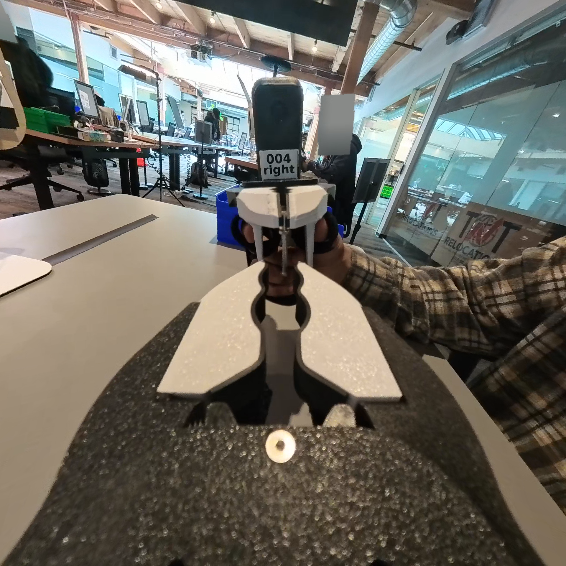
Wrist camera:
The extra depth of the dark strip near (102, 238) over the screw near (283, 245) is 28.7 centimetres.
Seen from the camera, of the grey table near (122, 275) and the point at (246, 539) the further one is the grey table near (122, 275).
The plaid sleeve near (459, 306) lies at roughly 31.5 centimetres from the camera.
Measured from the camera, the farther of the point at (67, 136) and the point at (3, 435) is the point at (67, 136).
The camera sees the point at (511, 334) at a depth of 30.0 centimetres.
